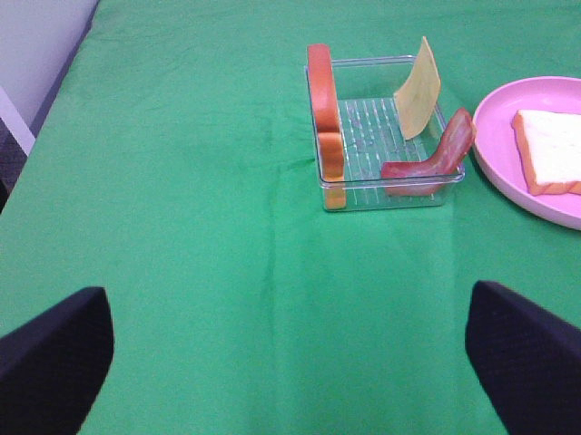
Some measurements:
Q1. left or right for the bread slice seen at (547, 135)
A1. Right.

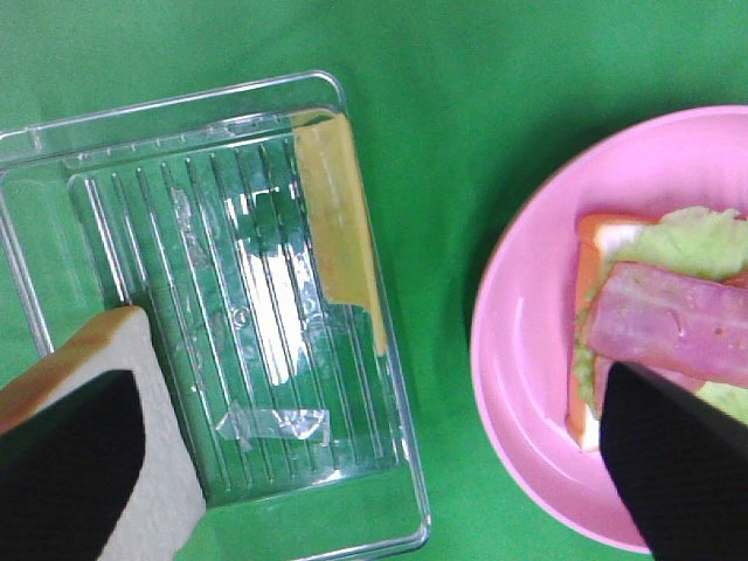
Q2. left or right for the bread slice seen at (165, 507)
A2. Left.

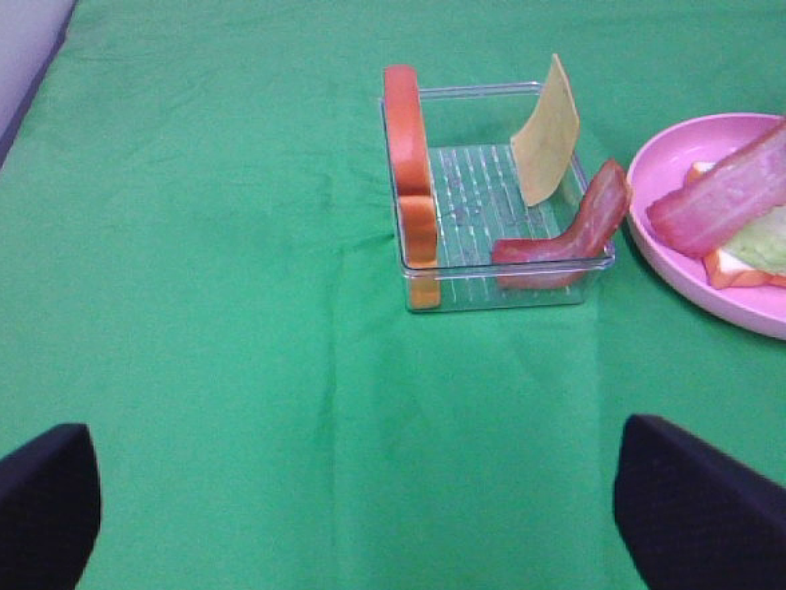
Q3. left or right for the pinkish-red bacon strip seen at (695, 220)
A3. Right.

